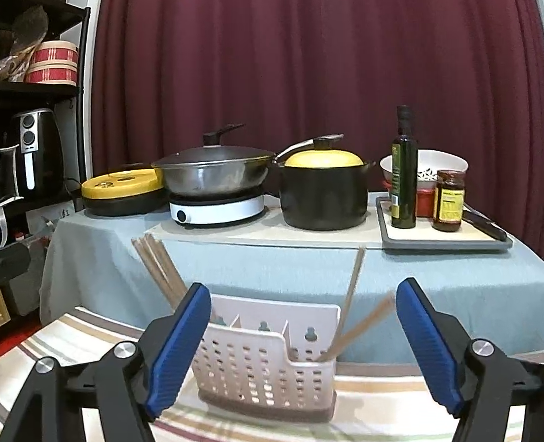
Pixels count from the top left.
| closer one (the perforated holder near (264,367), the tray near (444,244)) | perforated holder |
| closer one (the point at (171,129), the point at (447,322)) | point at (447,322) |
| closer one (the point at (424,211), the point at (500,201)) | point at (424,211) |
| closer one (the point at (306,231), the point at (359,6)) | point at (306,231) |
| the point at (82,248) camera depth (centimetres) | 72.4 |
